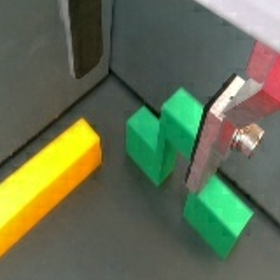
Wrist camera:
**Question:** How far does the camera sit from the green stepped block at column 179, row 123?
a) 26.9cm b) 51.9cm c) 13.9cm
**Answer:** a

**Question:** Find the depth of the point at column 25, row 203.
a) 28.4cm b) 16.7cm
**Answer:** a

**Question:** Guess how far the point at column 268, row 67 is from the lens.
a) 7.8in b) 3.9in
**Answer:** b

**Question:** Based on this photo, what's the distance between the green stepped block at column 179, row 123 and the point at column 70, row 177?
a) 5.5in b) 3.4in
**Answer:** a

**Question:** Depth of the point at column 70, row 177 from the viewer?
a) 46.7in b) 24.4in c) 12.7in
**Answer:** c

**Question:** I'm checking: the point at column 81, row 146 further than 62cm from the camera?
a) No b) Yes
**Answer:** a

